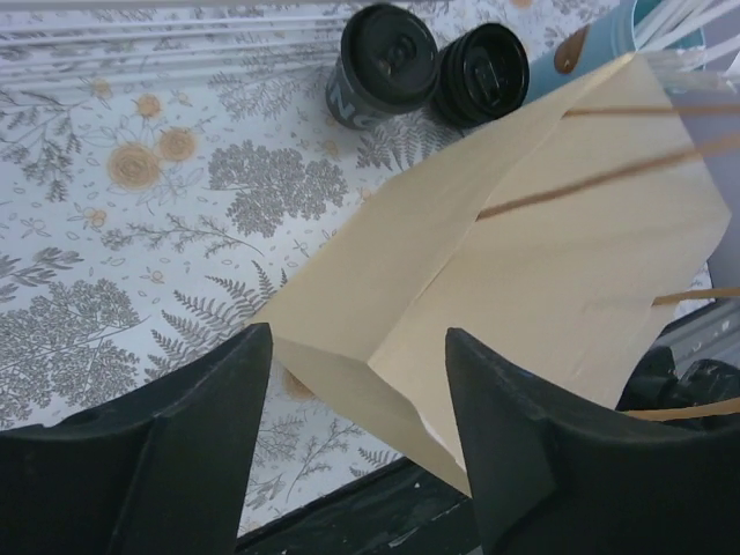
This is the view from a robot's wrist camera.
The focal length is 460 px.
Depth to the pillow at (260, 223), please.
not in frame
what depth is the coffee cups at (382, 64) at
36 cm
Under 62 cm from the camera, pixel (457, 526)?
yes
What is the depth value of the counter at (115, 231)?
37 cm
Give me the depth of pixel (401, 496).
46 cm
